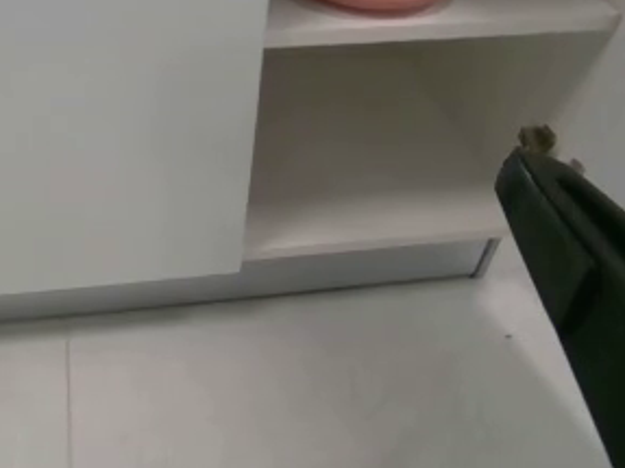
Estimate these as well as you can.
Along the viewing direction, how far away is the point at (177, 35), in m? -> 0.629 m from the camera.
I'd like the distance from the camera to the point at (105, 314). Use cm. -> Approximately 89.9 cm.
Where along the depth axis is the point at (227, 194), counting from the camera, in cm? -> About 76.8 cm.
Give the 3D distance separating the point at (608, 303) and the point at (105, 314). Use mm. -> Straight line: 853 mm.
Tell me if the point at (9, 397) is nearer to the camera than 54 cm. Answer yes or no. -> no
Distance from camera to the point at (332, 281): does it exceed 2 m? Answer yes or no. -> no
